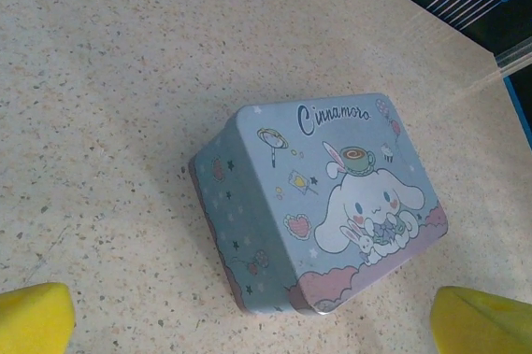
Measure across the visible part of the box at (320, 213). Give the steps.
Physical size ≈ 12.6 cm
Endpoints: (269, 104), (357, 293)
Size in pixels = √((357 − 269)² + (293 − 104)²) = 208 px
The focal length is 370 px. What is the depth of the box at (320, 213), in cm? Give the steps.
Distance = focal length × physical size / size in pixels = 370 × 12.6 / 208 = 22.4 cm
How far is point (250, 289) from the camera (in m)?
0.24
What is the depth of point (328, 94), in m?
0.40
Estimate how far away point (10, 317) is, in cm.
7.2
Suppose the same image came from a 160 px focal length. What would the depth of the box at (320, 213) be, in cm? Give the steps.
Distance = focal length × physical size / size in pixels = 160 × 12.6 / 208 = 9.7 cm
